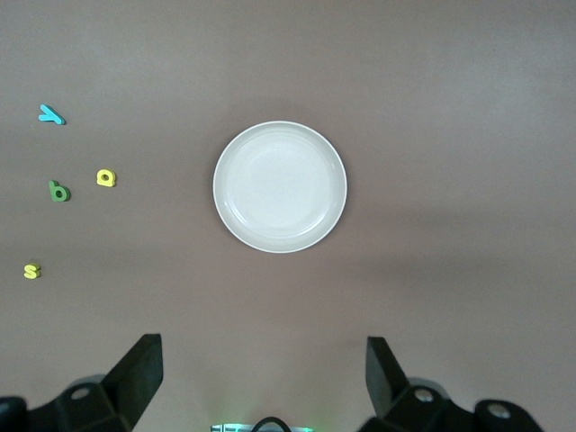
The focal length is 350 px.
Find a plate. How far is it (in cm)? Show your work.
Position in the image: (279, 175)
Opposite edges: (213, 187), (346, 187)
Apparent size = 346 − 213 = 133 px
Physical size ≈ 19.7 cm
Depth = focal length × physical size ÷ apparent size = 350 × 19.7 ÷ 133 = 51.8 cm
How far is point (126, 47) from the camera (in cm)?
48.9
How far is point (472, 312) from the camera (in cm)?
59.1
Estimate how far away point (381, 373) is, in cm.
12.2
